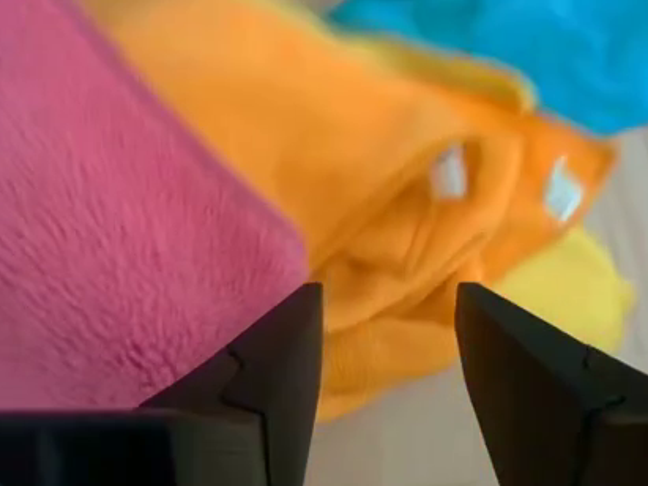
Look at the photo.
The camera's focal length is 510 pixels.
| the orange towel near (385, 198) distance (gripper tips) | 8 cm |
